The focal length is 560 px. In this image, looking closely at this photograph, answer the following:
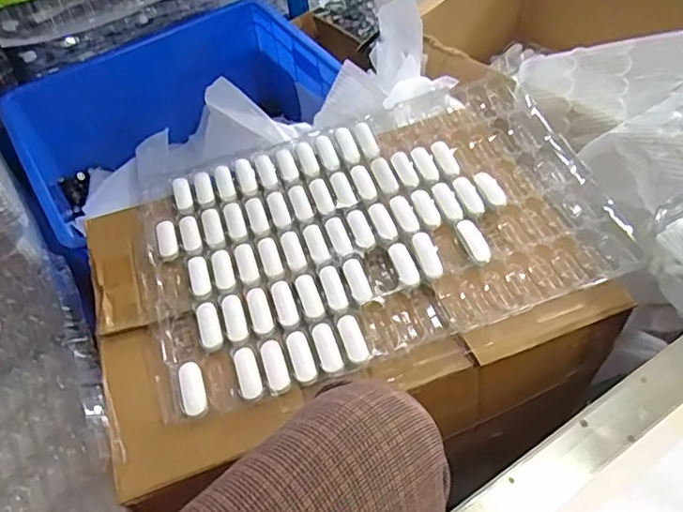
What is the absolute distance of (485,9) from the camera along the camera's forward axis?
4.199 ft

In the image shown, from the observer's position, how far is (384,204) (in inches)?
29.79

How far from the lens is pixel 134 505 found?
0.564m

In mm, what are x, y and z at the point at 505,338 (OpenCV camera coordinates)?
(183, 92, 627)

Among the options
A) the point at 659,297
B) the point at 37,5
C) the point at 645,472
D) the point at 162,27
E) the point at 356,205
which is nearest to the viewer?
the point at 645,472

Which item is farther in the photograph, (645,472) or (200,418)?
(200,418)

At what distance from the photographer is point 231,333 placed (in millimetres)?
653

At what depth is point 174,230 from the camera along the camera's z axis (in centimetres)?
75.4

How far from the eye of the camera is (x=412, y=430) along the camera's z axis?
0.389 meters

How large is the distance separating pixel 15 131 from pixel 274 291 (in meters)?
0.847

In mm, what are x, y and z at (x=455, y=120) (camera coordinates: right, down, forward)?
(172, -204, 844)

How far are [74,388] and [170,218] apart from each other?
24.8 cm

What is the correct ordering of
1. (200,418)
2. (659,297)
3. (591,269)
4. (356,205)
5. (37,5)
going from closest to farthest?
(200,418) → (591,269) → (356,205) → (659,297) → (37,5)

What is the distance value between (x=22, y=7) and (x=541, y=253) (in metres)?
1.003

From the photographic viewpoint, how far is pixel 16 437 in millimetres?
663

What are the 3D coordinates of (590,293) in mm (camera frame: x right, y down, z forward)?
(287, 43, 644)

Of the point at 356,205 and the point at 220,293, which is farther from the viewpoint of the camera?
the point at 356,205

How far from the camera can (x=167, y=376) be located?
0.629m

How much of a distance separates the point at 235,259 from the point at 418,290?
239mm

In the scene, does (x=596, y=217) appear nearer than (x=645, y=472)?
No

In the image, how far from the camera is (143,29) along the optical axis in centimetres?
119.5

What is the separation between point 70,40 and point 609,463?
117.5 cm

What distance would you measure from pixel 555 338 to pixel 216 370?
389mm
